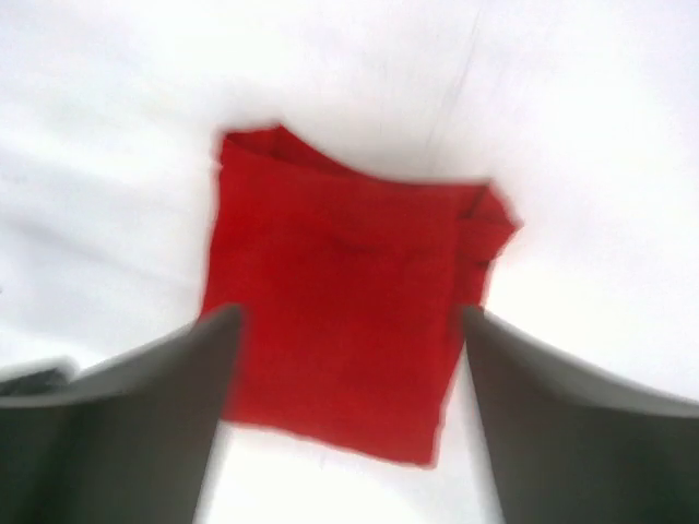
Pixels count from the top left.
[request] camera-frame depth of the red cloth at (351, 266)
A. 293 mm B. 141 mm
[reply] A. 293 mm
